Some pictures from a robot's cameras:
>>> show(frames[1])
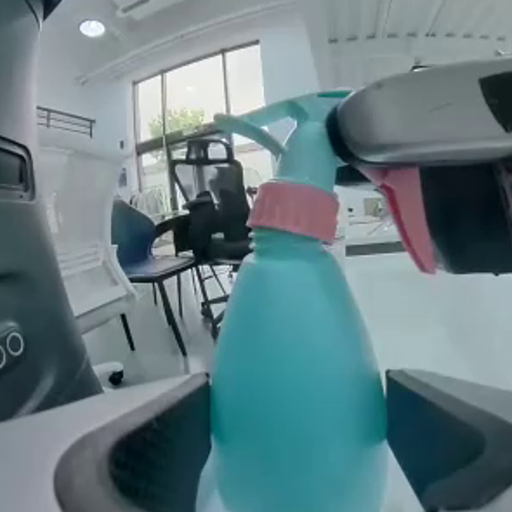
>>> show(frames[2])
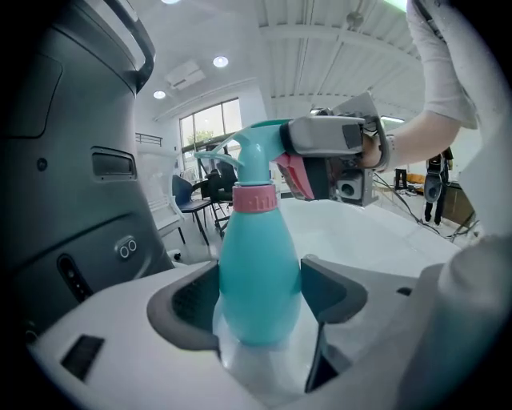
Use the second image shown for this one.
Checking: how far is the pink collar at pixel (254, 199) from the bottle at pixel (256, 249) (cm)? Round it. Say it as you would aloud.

four centimetres

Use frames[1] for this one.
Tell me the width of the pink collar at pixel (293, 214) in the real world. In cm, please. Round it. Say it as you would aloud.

two centimetres

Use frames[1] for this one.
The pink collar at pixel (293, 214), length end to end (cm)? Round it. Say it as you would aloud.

three centimetres

